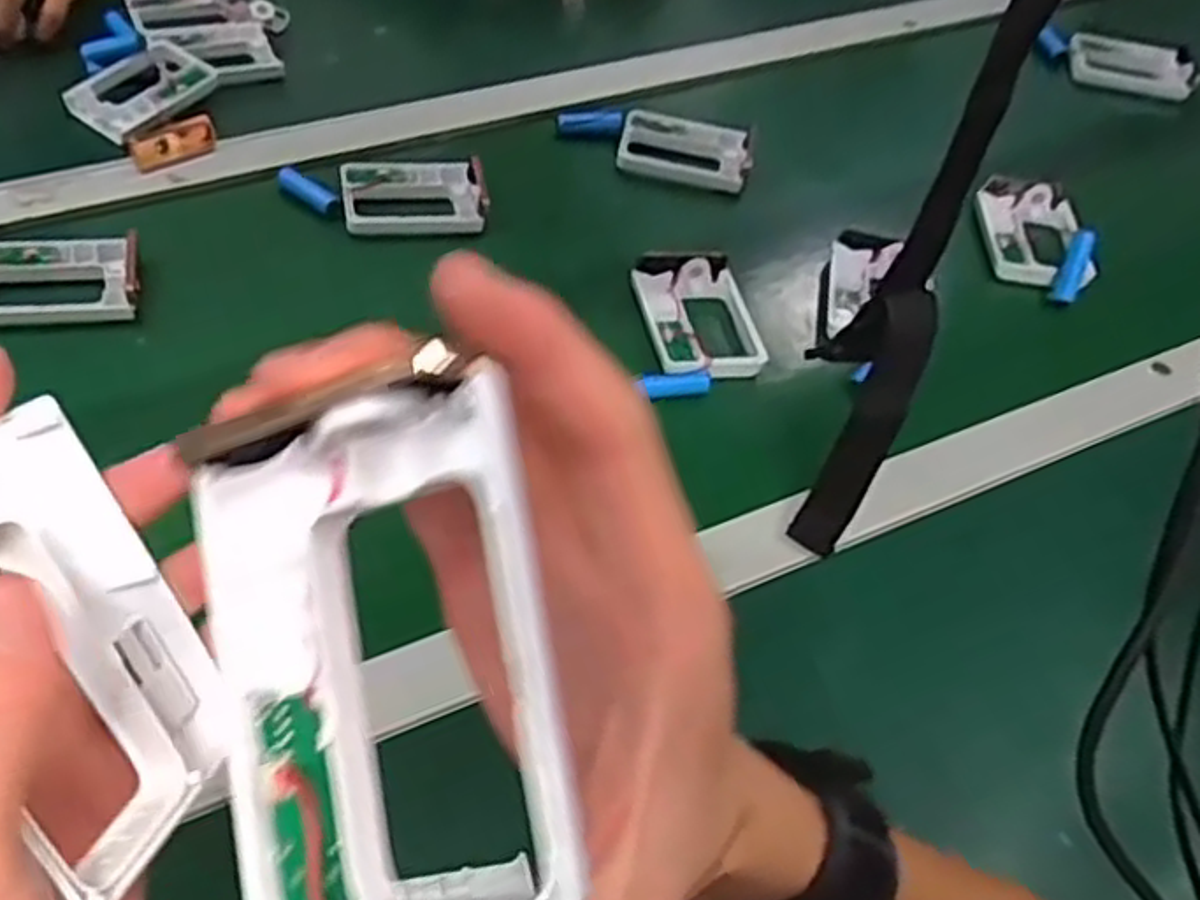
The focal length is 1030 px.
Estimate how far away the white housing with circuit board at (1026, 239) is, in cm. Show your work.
Endpoints: (1026, 181), (1026, 287)
Physical span ≈ 7.8 cm
Apparent span = 287 - 181 = 106 px
Distance from the camera = focal length × physical span / apparent span = 1030 × 7.8 / 106 = 75.8 cm
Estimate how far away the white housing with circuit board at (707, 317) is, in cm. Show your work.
Endpoints: (638, 260), (758, 375)
Physical span ≈ 10.7 cm
Apparent span = √((758 - 638)² + (375 - 260)²) = 166 px
Distance from the camera = focal length × physical span / apparent span = 1030 × 10.7 / 166 = 66.4 cm
